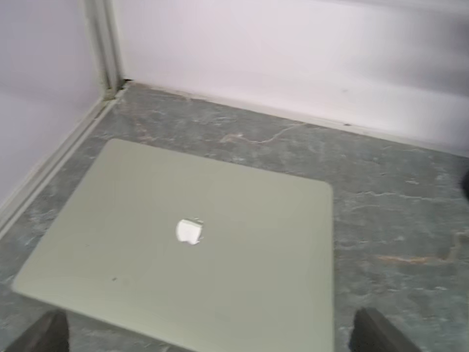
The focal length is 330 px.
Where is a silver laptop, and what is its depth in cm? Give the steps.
Pixel: (184, 248)
Endpoints: (65, 204), (332, 290)
Apparent span = sqrt((332 - 65)**2 + (290 - 204)**2) = 281 px
True span ~ 30.3 cm
Depth = focal length * true span / apparent span = 330 * 30.3 / 281 = 35.6 cm
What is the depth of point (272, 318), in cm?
30.2
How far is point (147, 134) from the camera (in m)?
0.496
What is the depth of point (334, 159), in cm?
46.1
